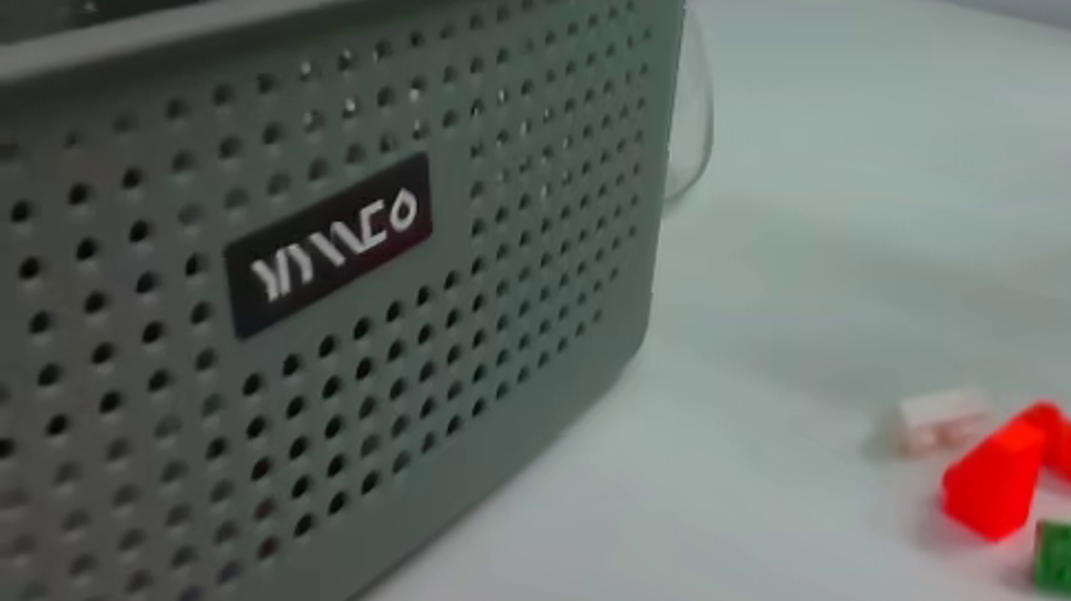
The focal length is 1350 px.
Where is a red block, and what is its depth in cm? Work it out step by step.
Pixel: (987, 489)
Edge pixels: (955, 520), (1045, 451)
Span in pixels = √((1045 − 955)² + (520 − 451)²) = 113 px
True span ≈ 3.3 cm
Distance = focal length × true span / span in pixels = 1350 × 3.3 / 113 = 39.4 cm
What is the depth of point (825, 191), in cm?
61.2
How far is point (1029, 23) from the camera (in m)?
0.907
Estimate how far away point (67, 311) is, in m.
0.234
